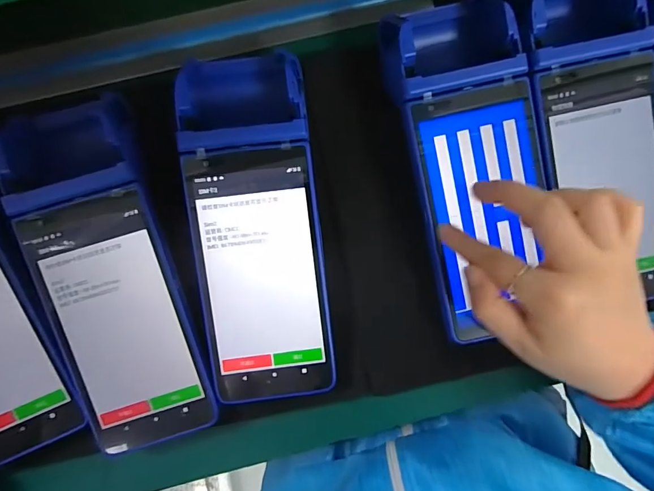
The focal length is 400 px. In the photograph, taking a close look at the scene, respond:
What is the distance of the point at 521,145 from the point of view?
0.259 meters

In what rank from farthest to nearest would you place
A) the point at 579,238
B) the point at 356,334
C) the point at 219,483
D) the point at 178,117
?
1. the point at 219,483
2. the point at 356,334
3. the point at 178,117
4. the point at 579,238

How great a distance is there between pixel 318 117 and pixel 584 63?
0.172 metres

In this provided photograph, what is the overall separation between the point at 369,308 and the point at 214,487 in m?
0.812

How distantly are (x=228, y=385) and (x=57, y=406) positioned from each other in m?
0.109

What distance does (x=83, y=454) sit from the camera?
27.5 cm

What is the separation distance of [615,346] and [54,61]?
17.77 inches

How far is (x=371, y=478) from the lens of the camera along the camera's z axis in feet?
0.863

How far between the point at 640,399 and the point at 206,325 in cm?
25.2

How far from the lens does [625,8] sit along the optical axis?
258mm

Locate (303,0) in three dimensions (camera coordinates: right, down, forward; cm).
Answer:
(-1.9, -19.8, 32.7)

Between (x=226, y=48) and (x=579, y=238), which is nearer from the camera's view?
(x=579, y=238)

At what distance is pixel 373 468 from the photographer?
27.0 centimetres

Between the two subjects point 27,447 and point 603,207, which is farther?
point 27,447

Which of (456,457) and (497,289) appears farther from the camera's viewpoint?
(456,457)

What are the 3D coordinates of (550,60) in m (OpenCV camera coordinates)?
(0.140, -0.116, 0.253)

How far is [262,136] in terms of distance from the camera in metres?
0.245

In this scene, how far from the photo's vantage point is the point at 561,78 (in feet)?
0.839

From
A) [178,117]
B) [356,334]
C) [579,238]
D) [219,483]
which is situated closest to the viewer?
[579,238]

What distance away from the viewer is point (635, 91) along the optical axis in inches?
10.11

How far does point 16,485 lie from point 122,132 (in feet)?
0.809

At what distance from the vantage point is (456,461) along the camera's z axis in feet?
0.816

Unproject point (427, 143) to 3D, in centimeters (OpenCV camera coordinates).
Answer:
(6.4, -6.4, 25.5)
